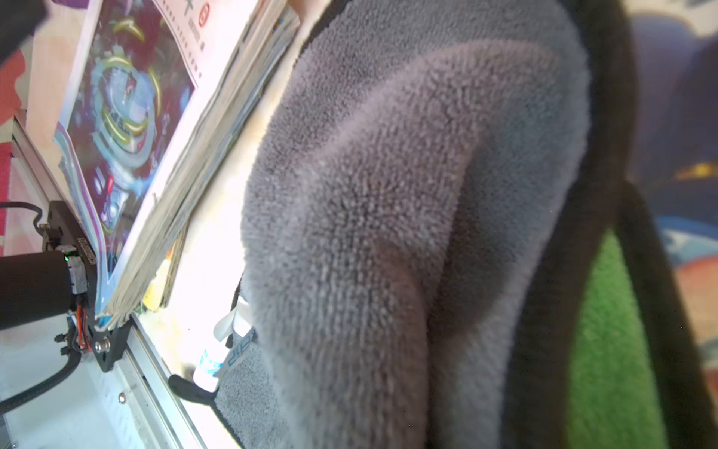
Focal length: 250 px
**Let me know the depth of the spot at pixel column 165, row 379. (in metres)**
Maybe 0.215 metres.

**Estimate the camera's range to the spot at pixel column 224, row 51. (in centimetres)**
Approximately 11.7 centimetres.

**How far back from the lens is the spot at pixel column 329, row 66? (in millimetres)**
Depth: 77 millimetres.

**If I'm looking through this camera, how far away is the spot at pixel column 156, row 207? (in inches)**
Roughly 5.8 inches from the viewpoint.

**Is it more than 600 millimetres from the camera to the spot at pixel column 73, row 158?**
No.

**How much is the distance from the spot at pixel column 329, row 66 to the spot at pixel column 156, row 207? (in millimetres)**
It's about 135 millimetres.

